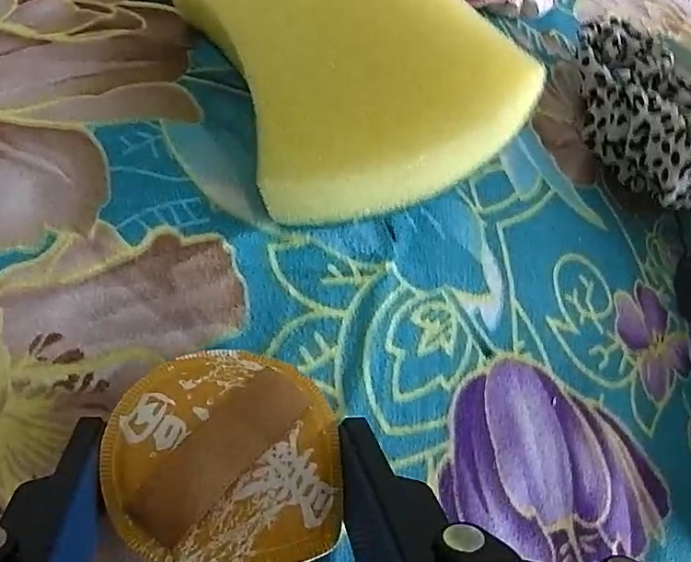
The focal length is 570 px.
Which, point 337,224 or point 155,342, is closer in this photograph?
point 155,342

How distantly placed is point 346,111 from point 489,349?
0.078 m

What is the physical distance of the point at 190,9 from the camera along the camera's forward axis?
0.147 meters

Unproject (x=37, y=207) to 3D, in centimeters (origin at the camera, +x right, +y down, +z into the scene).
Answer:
(-7.8, -2.0, 12.9)

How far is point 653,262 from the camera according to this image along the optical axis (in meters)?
0.198

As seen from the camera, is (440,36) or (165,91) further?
(165,91)

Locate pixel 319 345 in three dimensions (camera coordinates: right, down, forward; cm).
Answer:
(-0.6, 1.6, 14.0)

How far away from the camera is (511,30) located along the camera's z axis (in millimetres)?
230

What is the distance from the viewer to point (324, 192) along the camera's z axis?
12.6cm

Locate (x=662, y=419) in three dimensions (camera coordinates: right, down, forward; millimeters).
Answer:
(113, 46, 171)

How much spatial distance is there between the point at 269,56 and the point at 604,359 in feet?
0.447

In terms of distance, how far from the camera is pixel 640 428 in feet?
0.544

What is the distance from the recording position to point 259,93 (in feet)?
0.418

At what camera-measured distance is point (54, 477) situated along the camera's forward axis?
8.5cm

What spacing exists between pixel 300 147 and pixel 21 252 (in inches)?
2.89

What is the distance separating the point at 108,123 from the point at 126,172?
18mm

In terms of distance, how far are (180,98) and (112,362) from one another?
80mm

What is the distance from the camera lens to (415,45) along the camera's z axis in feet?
0.417

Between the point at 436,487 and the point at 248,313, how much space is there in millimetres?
65

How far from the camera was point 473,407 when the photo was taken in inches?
5.89
